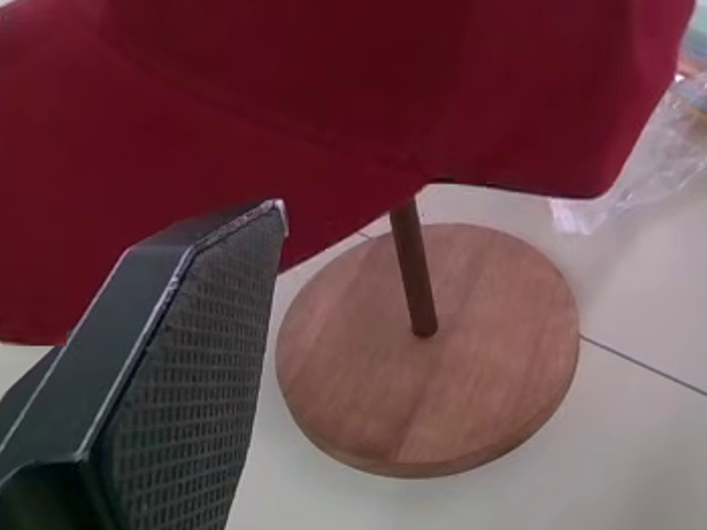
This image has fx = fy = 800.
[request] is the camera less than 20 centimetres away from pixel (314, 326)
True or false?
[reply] False.
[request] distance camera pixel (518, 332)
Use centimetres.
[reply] Approximately 37 centimetres.
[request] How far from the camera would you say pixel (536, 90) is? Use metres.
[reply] The camera is 0.19 metres from pixel (536, 90).
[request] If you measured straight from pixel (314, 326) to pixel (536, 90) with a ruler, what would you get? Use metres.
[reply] ~0.23 metres
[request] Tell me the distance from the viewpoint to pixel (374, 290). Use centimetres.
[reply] 40 centimetres or so.
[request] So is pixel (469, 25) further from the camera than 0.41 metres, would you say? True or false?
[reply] False.
